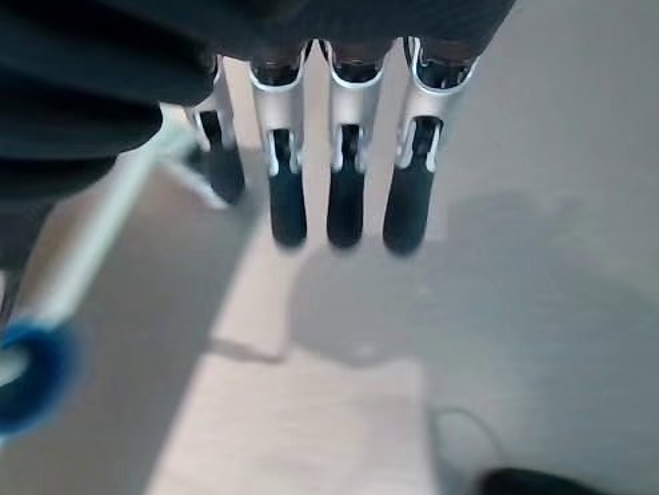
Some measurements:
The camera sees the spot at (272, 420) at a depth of 22.0 in.
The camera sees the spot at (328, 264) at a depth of 25.1 in.
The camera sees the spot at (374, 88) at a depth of 5.1 in.
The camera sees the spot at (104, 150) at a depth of 3.3 in.
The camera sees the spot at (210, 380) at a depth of 23.6 in.
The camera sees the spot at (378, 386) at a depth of 21.6 in.
